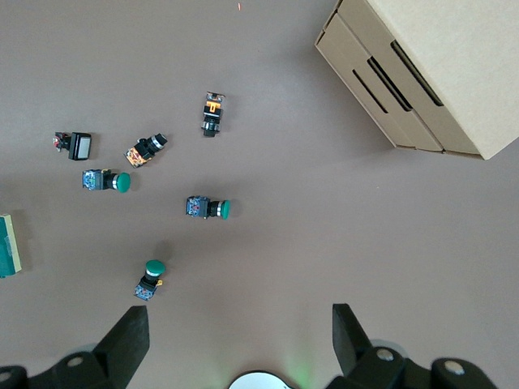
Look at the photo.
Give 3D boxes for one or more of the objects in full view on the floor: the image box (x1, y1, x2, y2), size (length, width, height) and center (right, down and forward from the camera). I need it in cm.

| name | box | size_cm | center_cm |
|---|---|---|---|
| small robot with teal top | [83, 169, 131, 193] | [8.0, 3.6, 3.2] | [-28.7, -2.7, 59.5] |
| small robot with teal top | [186, 196, 230, 220] | [8.1, 3.7, 2.9] | [-9.6, 2.3, 60.2] |

